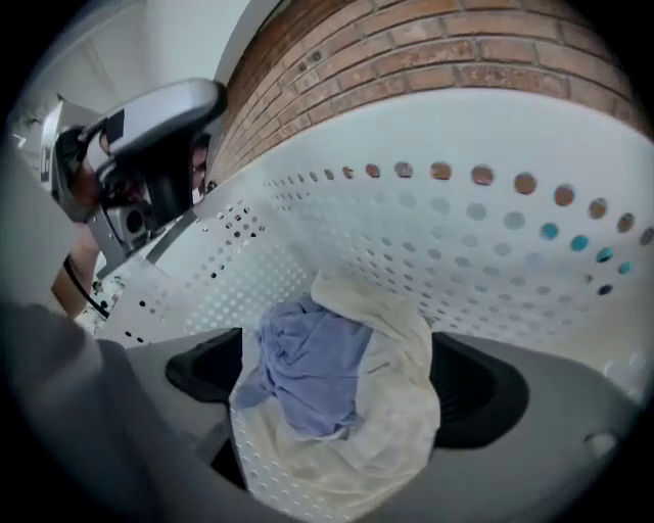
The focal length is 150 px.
Query: Given the spot at pixel (278, 124) and the spot at pixel (244, 153), return the one farther from the camera.
Result: spot at pixel (244, 153)
Query: Is the spot at pixel (286, 125) nearer to the camera than the spot at pixel (325, 117), or the other way round?
Result: spot at pixel (325, 117)
Query: Quick one: depth of the spot at pixel (281, 134)? I need it in millimetres. A rough figure will do.
Result: 601
